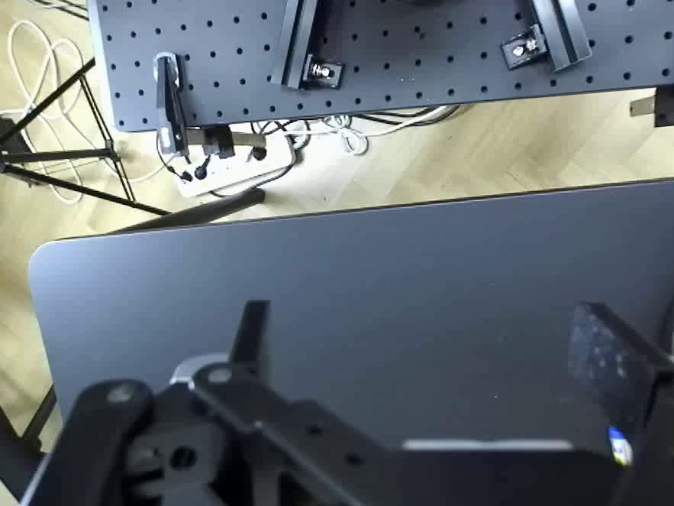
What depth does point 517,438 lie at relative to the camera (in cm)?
61.0

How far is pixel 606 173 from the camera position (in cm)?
129.2

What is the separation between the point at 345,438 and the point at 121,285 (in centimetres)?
65.5

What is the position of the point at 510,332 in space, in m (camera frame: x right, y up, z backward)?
(0.180, -0.082, -0.586)

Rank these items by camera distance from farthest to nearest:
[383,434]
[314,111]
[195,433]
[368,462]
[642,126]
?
[642,126]
[383,434]
[314,111]
[195,433]
[368,462]

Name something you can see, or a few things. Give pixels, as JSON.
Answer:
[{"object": "marker", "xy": [620, 445]}]

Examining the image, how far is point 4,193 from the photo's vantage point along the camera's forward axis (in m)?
1.687

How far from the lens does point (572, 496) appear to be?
86 millimetres

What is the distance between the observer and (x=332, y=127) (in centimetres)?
141.2

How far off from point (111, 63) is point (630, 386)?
2.088 ft

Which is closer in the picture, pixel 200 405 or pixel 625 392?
pixel 200 405

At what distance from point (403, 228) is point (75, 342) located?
0.455 meters

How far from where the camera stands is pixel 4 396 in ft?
6.123

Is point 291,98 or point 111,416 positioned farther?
point 291,98

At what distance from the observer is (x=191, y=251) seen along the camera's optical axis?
2.143 feet

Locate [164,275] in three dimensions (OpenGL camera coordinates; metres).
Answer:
(-0.208, -0.027, -0.668)

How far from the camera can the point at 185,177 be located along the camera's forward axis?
1.528 meters

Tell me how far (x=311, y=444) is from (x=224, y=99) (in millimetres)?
565
